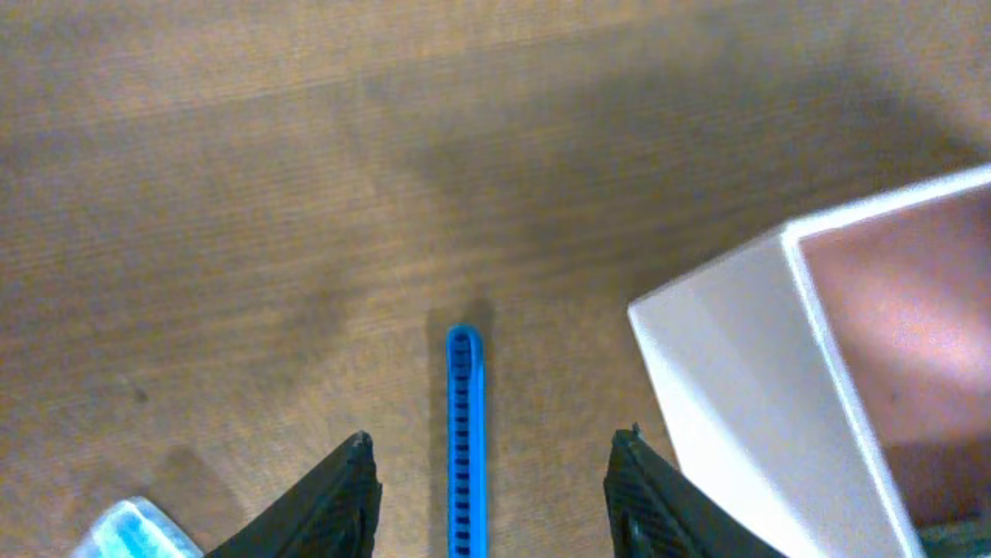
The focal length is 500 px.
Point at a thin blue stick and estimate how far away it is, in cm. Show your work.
Location: (463, 394)
Endpoints: (448, 441), (486, 440)
Size in the image = √((486 - 448)² + (441 - 440)²) = 38 px
Actual size ≈ 1.3 cm
Distance = focal length × actual size / size in the image = 500 × 1.3 / 38 = 17.1 cm
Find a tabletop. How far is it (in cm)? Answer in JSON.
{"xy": [233, 185], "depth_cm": 19.1}
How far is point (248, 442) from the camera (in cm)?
17.1
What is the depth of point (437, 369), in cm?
17.9
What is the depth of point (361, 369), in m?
0.178
